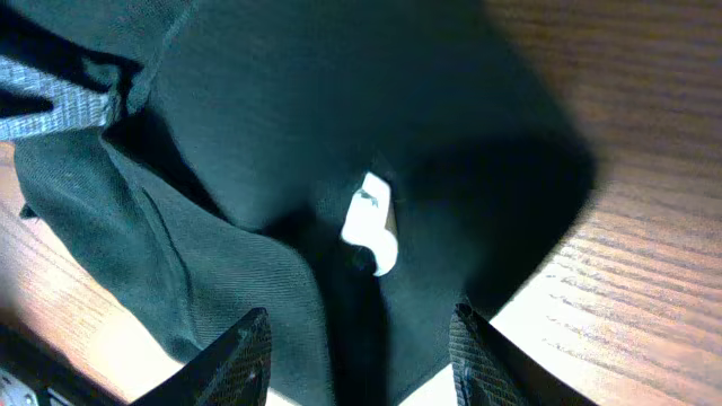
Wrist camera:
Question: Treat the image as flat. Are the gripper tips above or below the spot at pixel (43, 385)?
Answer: Above

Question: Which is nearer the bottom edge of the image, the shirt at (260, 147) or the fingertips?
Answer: The fingertips

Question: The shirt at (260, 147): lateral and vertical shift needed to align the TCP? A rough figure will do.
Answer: 0.04 m to the left, then 0.03 m up

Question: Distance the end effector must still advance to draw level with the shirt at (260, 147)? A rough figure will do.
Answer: Approx. 0.07 m

